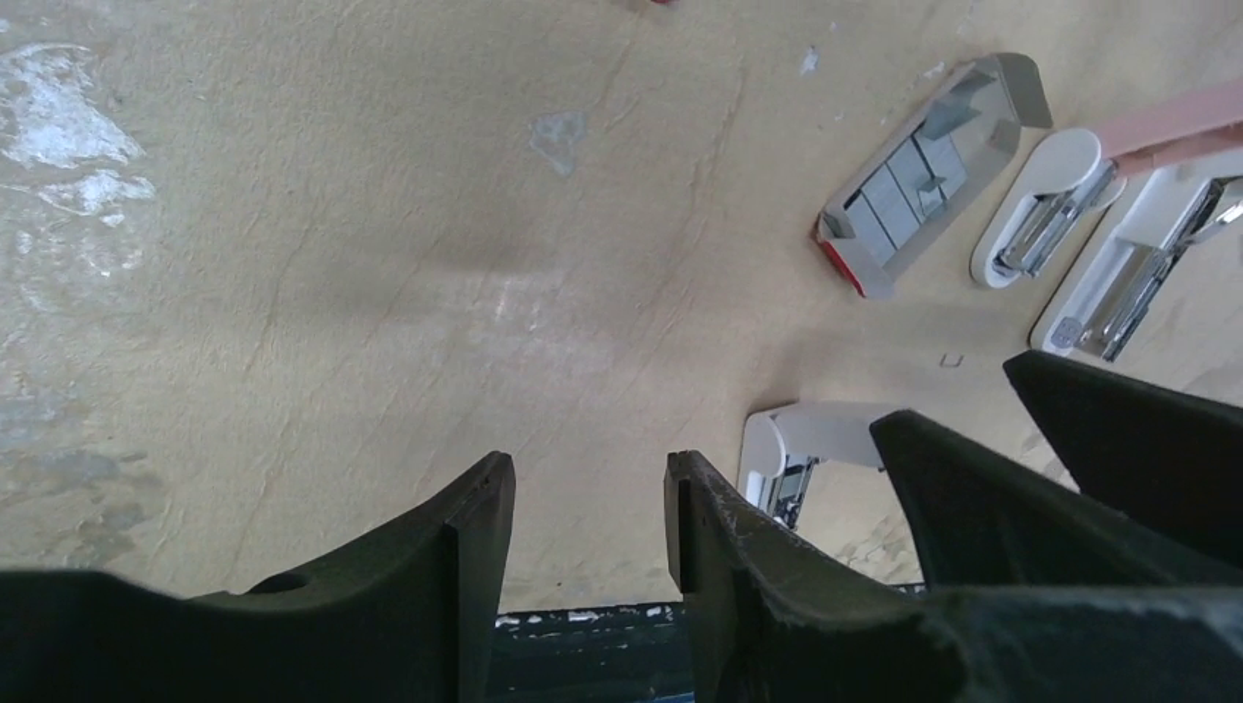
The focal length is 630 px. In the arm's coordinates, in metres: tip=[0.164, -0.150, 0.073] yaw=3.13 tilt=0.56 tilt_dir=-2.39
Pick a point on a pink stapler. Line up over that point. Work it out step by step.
Pink stapler: pixel (1158, 154)
Where the gripper would land: (520, 352)
Gap right in the image ≈ 0.232 m
Gap up in the image ≈ 0.055 m
Image right, in the arm's axes = (cos(yaw), sin(yaw)) = (cos(3.13), sin(3.13)) = (-1.000, 0.012)
Image up, in the arm's axes = (-sin(yaw), cos(yaw)) = (-0.012, -1.000)
Move = gap right × image right + gap up × image up = 0.232 × (-1.000, 0.012) + 0.055 × (-0.012, -1.000) = (-0.233, -0.052) m
Goal = tip + move = (0.164, -0.150) + (-0.233, -0.052) = (-0.069, -0.202) m
Distance to move = √((-0.233)² + (-0.052)²) = 0.239 m
Lined up before the move (within 0.02 m)? 0.239 ≥ 0.02, so no
